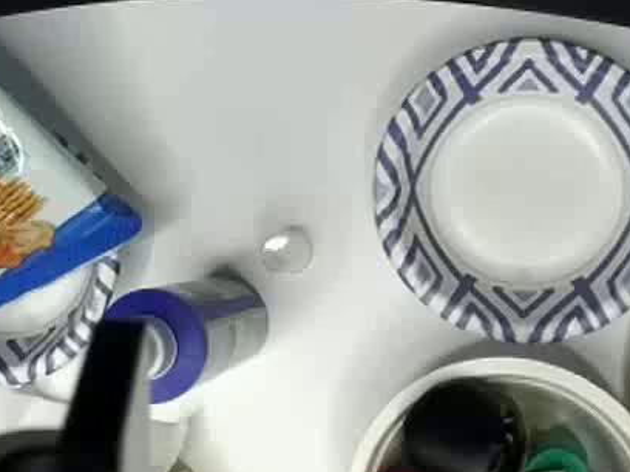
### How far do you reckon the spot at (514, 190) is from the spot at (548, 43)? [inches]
3.0 inches.

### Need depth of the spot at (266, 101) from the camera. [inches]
24.6 inches.

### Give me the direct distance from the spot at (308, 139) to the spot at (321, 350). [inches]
4.6 inches.

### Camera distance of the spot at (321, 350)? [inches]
24.5 inches.

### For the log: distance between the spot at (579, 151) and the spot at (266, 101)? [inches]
6.6 inches.

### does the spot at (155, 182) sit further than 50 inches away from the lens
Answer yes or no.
No.

